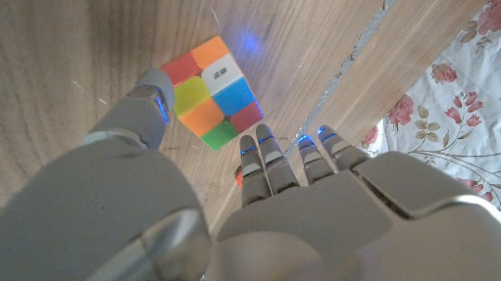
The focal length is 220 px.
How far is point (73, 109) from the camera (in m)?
0.146
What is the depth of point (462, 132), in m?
0.391
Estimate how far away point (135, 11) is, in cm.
12.8
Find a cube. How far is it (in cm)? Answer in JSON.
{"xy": [214, 92], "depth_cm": 13.9}
